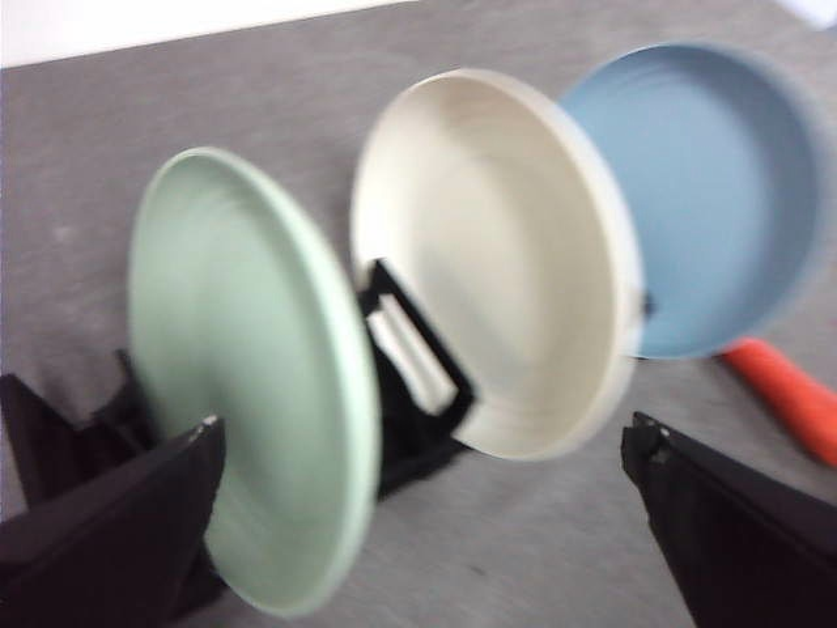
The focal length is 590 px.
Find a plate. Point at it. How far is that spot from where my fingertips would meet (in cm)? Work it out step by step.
Where the fingertips would meet: pixel (427, 434), depth: about 13.3 cm
Plate: pixel (249, 332), depth: about 27.3 cm
Ahead = object depth - fingertip depth = 27.3 - 13.3 = 14.0 cm
Right of the fingertips: about -8.2 cm
Down from the fingertips: about -1.9 cm
Distance = sqrt(ahead^2 + right^2 + down^2) = sqrt(14.0^2 + (-8.2)^2 + (-1.9)^2) = 16.3 cm
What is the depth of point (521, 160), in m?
0.282
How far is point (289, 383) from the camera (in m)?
0.252
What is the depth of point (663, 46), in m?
0.377
